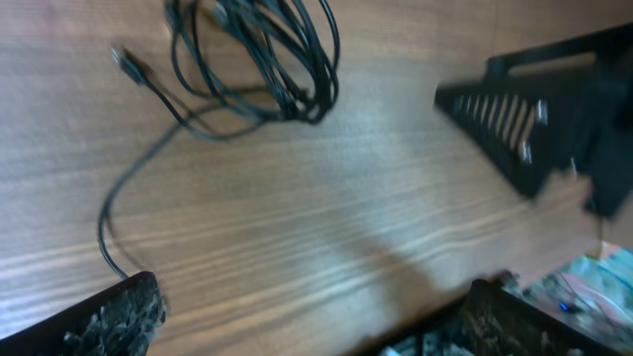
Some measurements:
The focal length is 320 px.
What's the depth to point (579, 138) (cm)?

13.5 cm

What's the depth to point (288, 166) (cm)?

30.7 cm

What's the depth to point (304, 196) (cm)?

32.1 cm

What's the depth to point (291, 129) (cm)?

30.2 cm

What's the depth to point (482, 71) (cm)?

43.0 cm

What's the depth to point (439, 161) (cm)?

41.6 cm

